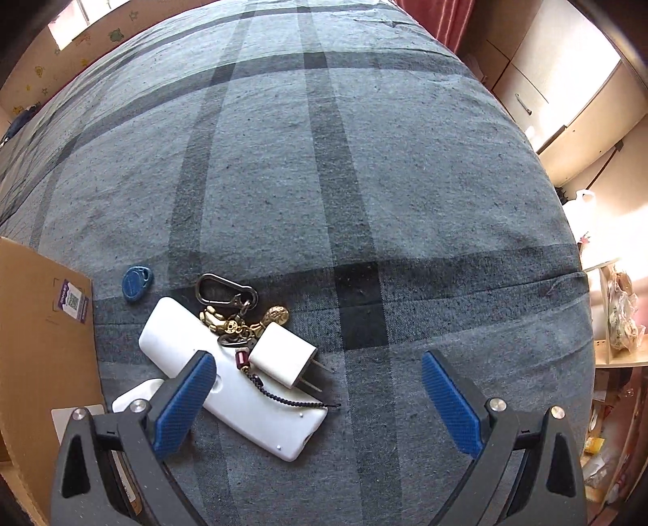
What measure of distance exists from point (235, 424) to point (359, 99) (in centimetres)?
28.9

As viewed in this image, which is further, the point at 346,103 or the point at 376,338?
the point at 346,103

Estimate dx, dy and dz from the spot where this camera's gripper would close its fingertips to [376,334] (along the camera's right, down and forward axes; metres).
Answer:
(0.033, -0.003, 0.018)

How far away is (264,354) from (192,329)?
53 millimetres

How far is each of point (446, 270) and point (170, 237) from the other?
7.95 inches

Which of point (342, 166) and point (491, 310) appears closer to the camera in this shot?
point (491, 310)

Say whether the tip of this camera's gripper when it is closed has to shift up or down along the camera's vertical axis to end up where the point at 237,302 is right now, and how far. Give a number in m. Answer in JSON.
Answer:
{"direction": "up", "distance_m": 0.022}

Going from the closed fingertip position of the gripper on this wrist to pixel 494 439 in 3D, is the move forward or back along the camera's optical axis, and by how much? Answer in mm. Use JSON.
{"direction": "back", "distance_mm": 81}

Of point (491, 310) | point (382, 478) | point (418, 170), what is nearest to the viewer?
point (382, 478)

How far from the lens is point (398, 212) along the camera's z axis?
0.166 metres

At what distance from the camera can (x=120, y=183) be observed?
18.0cm

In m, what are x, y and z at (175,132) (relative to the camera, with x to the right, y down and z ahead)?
(-0.149, -0.154, 0.192)

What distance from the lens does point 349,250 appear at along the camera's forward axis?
159 mm

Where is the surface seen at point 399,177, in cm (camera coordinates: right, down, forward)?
(6.2, -7.9, 17.3)

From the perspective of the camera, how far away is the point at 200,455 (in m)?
0.128

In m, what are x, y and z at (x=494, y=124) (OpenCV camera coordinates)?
(0.194, -0.174, 0.184)

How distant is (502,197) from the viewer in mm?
165

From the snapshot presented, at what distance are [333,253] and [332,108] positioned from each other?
14.7 centimetres

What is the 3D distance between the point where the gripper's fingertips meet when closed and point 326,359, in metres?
0.019

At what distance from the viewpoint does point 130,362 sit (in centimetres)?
14.4

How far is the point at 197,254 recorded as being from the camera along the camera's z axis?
161mm

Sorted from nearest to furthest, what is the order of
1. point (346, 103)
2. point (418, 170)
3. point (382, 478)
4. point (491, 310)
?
point (382, 478)
point (491, 310)
point (418, 170)
point (346, 103)

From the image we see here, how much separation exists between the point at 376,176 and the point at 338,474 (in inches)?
8.36

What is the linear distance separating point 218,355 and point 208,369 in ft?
0.114

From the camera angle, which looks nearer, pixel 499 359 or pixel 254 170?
pixel 499 359

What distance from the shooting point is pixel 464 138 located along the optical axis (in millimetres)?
181

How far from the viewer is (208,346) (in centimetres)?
13.7
